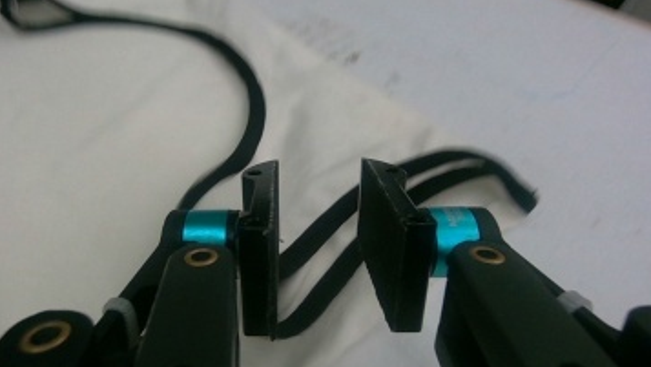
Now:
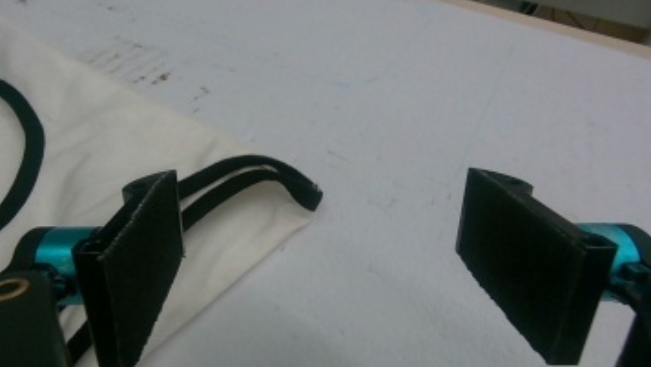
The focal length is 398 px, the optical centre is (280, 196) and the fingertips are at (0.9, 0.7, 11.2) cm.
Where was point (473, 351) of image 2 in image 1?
out of view
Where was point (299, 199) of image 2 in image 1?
[518, 199]
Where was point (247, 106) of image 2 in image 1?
[439, 99]
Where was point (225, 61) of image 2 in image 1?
[410, 51]
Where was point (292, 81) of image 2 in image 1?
[479, 82]
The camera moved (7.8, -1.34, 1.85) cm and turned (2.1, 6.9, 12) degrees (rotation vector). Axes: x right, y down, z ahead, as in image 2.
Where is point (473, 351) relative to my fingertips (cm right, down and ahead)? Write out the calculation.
Same point in image 1: out of view, so can't triangulate
Depth ≈ 14.5 cm
Right of the camera = (x − centre x) × depth / focal length = (473 − 280) × 14.5 / 398 = 7.0 cm
Down from the camera = (y − centre y) × depth / focal length = (351 − 196) × 14.5 / 398 = 5.6 cm
Offset = (right, down, depth) − fingertips = (7.0, 5.6, 14.5) − (0.9, 0.7, 11.2) = (6.1, 4.9, 3.3) cm
Would the fingertips close on that exact spot? no
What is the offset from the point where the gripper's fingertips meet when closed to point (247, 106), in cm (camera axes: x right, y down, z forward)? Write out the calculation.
Same point in image 1: (439, 99)
Lens distortion: small
Corrected for the turn = (439, 99) rotated by (-2.1, -6.9, -12) degrees = (364, 93)
Disparity in x = 364 − 247 = 117 px
Pixels from centre = 364 − 280 = 84 px
Depth = (focal length × move right − pixels from centre × move ahead) / disparity = (398 × 7.8 − 84 × 1.85) / 117 = (3104.4 − 155.4) / 117 = 2949 / 117 = 25.2 cm
Right of the camera = (x − centre x) × depth / focal length = (247 − 280) × 25.2 / 398 = -2.1 cm
Down from the camera = (y − centre y) × depth / focal length = (106 − 196) × 25.2 / 398 = -5.7 cm
Offset = (right, down, depth) − fingertips = (-2.1, -5.7, 25.2) − (0.9, 0.7, 11.2) = (-3.0, -6.4, 14.0) cm
Would the fingertips close on that exact spot? no
